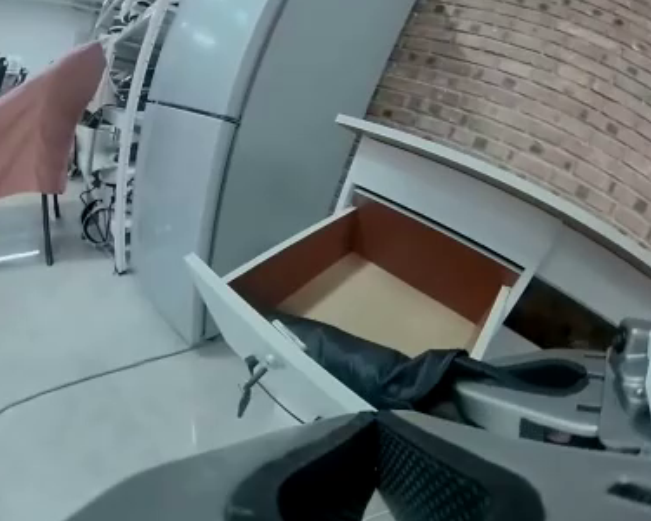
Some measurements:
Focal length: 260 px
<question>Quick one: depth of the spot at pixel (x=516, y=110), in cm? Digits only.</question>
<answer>65.6</answer>
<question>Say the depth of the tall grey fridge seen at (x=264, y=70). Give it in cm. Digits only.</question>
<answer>54.3</answer>
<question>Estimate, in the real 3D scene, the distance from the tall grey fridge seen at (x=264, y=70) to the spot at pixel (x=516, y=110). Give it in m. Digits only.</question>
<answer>0.751</answer>
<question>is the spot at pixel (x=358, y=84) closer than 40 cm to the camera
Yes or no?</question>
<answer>No</answer>
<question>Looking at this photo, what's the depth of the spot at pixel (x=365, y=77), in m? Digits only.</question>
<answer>0.794</answer>
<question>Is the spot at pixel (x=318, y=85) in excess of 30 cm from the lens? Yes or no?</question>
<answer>Yes</answer>
